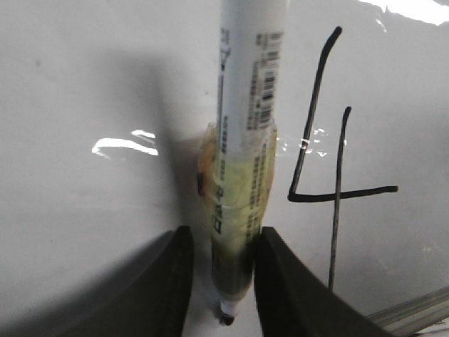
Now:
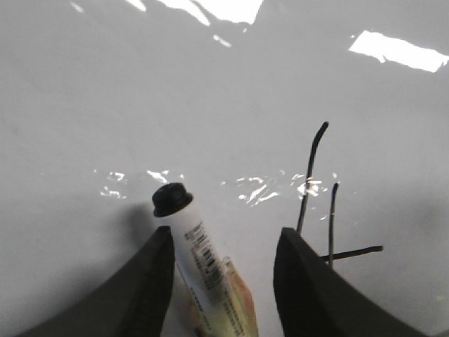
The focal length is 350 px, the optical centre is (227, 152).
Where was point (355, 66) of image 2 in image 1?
out of view
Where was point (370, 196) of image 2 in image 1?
[387, 127]
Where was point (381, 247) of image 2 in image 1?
[396, 187]
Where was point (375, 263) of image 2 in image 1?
[388, 206]
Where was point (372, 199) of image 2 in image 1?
[388, 129]
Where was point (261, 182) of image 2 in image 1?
hidden
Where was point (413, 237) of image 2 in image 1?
[430, 178]
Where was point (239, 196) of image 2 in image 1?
hidden
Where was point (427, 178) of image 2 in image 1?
out of view
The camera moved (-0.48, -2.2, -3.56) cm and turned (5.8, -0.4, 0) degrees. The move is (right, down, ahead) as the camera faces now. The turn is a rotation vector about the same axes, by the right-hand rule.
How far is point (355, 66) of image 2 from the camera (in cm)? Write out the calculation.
Match in image 1: out of view, so can't triangulate
Estimated depth ≈ 20.0 cm
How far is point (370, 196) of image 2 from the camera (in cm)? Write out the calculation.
Match in image 1: (387, 127)
Lens distortion: small
With the camera's turn undone = (387, 127) rotated by (-5.8, 0.4, 0) degrees = (390, 162)
Parallax in y = 162 − 196 = -34 px
Pixels from centre = 162 − 152 = 10 px
Depth = (focal length × move down − pixels from centre × move ahead) ÷ parallax = (350 × (-2.2) − 10 × (-3.56)) ÷ (-34) = (-770 − (-35.6)) ÷ (-34) = -734.4 ÷ (-34) = 21.6 cm
